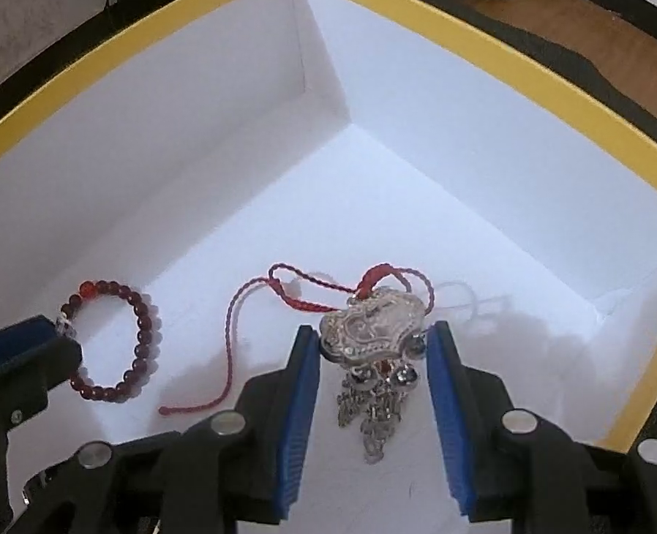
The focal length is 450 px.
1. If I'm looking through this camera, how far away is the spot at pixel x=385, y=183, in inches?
9.8
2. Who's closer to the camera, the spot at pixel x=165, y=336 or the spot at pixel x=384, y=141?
spot at pixel x=165, y=336
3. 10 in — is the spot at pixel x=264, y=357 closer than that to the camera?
yes
